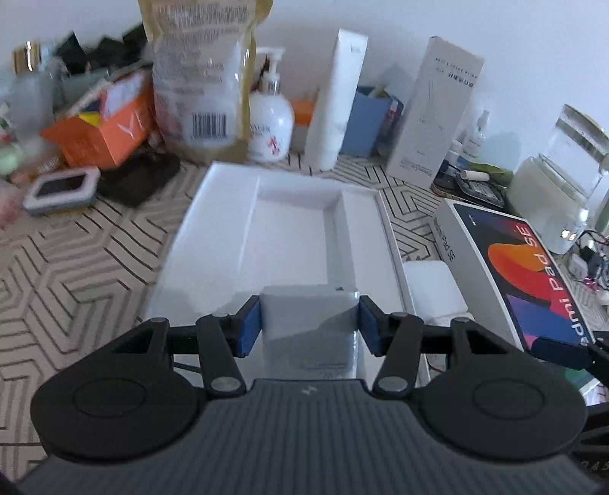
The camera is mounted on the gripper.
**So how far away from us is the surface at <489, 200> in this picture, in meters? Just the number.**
0.397

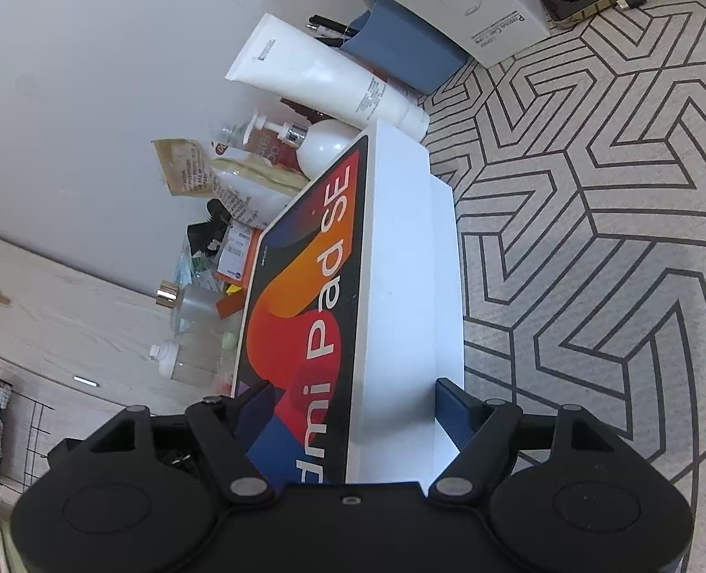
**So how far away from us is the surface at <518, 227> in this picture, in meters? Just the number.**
0.176

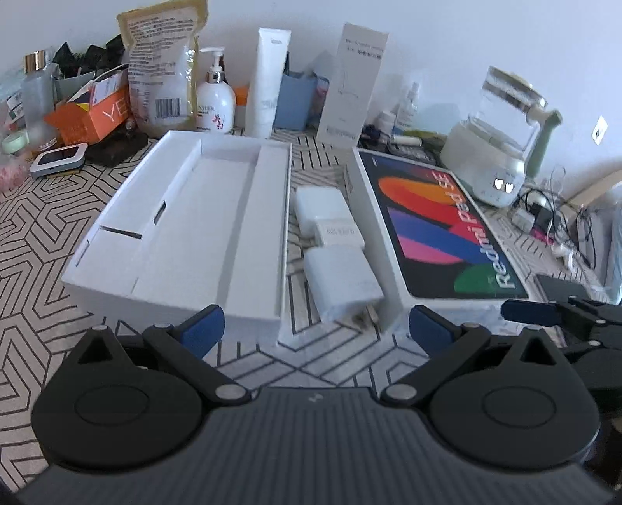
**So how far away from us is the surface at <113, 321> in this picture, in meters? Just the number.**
0.180

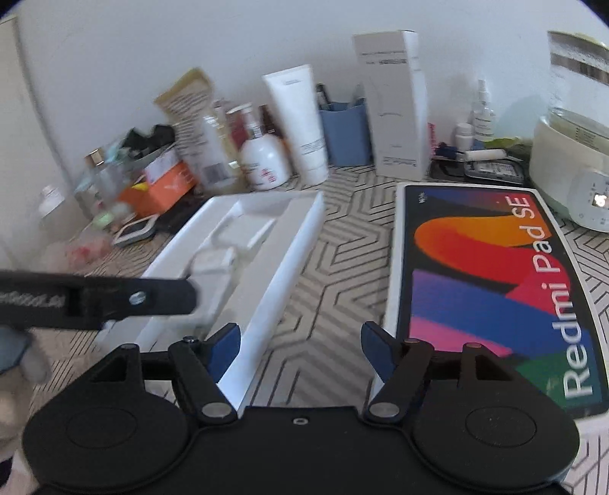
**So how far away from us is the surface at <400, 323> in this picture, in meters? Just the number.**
0.172

